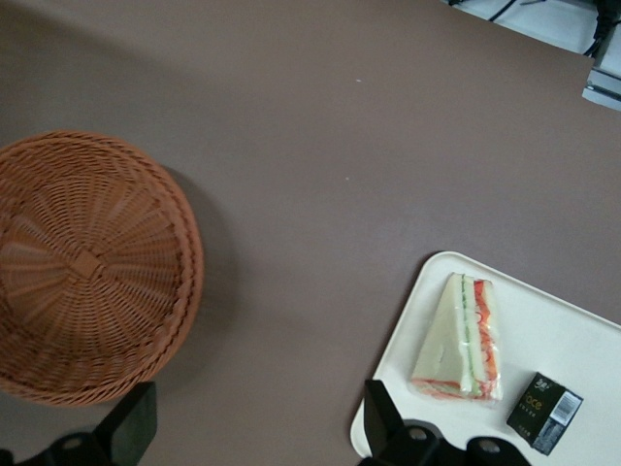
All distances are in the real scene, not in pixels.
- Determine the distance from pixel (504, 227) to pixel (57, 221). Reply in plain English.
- That's roughly 53.1 centimeters.
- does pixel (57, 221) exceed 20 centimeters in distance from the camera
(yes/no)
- Yes
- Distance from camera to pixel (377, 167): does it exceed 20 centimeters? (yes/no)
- Yes
